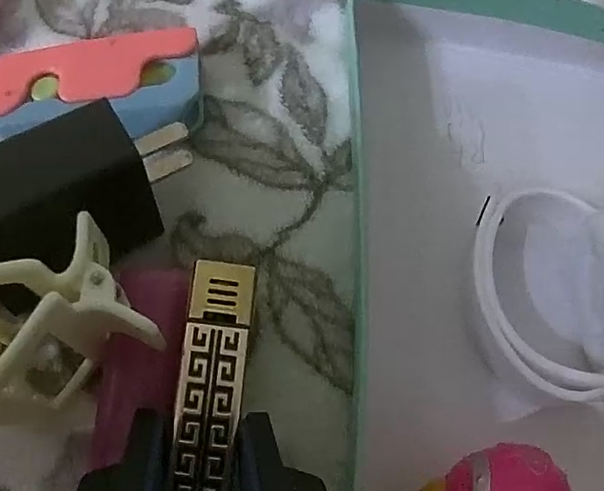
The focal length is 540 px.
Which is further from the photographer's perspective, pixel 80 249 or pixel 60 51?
pixel 60 51

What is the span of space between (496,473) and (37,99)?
16.1 centimetres

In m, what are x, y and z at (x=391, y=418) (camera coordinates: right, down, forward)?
(0.024, 0.043, 0.132)

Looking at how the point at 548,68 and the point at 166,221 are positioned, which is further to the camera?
the point at 548,68

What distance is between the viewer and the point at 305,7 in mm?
190

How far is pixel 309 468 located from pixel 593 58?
18.1cm

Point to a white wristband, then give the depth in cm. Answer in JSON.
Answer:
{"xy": [564, 306], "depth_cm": 14.7}

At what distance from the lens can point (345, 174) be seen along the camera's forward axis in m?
0.162

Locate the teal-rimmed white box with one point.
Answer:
(360,193)

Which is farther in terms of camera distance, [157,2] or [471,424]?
[157,2]

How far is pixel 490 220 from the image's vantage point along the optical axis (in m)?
0.134

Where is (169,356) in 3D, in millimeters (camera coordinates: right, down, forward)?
(-32, 27, 127)

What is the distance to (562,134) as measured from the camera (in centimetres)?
17.1

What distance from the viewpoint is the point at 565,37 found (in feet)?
0.578

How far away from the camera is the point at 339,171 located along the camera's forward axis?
16.3 cm

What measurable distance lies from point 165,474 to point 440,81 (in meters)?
0.148

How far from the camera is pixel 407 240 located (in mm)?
152

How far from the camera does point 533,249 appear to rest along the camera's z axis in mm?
154

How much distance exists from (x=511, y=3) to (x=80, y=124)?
0.148 metres
